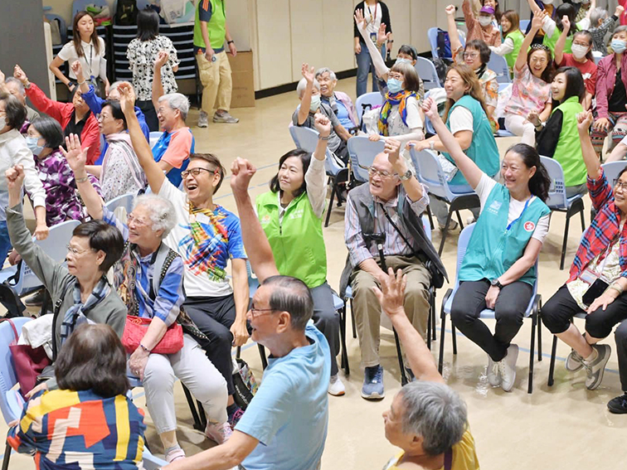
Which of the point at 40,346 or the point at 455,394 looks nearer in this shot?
the point at 455,394

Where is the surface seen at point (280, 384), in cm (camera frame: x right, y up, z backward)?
(-11, -48, -273)

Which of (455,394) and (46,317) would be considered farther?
(46,317)

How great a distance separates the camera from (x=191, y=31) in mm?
12616

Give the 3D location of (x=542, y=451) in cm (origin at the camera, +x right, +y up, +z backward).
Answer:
(111, -105, -411)

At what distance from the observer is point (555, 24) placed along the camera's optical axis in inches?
416

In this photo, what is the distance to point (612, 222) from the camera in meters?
4.61

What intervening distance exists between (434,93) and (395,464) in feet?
19.0

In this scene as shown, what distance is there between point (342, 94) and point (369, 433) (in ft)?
14.7

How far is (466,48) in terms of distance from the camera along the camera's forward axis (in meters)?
8.45

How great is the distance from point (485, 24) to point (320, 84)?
4.76m

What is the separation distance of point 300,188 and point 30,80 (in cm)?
583

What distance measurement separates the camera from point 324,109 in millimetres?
7475

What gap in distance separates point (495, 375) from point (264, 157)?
5740mm

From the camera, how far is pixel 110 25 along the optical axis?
1231 centimetres

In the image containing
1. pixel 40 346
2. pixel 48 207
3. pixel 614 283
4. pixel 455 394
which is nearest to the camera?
pixel 455 394

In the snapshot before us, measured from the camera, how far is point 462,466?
254cm

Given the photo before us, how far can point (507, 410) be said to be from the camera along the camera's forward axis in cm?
451

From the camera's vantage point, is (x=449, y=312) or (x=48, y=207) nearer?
(x=449, y=312)

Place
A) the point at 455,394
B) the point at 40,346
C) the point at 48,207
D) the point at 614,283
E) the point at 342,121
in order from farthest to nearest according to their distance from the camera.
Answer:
the point at 342,121
the point at 48,207
the point at 614,283
the point at 40,346
the point at 455,394

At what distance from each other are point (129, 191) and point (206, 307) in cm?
160

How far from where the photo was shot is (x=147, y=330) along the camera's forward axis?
12.8 ft

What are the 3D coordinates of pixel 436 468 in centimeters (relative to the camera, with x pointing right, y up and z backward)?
(36, -69, -251)
